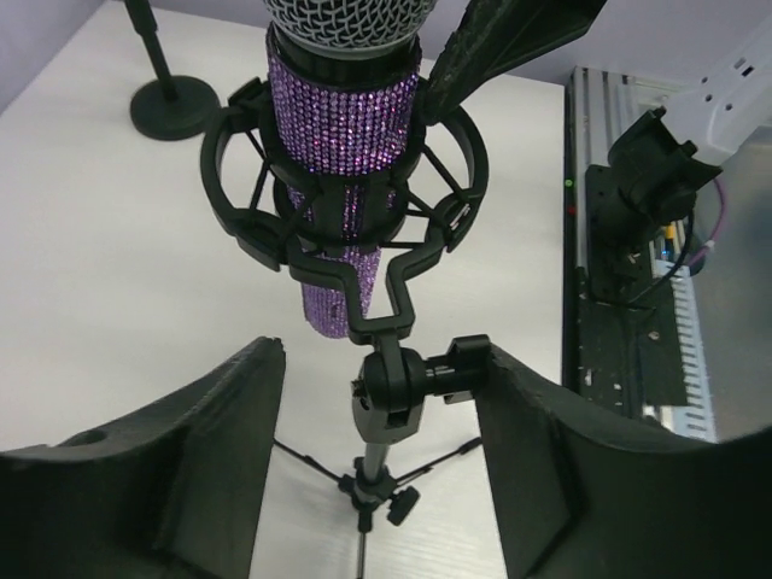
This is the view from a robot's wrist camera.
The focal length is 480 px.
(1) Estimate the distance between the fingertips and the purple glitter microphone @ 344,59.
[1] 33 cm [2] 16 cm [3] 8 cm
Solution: 3
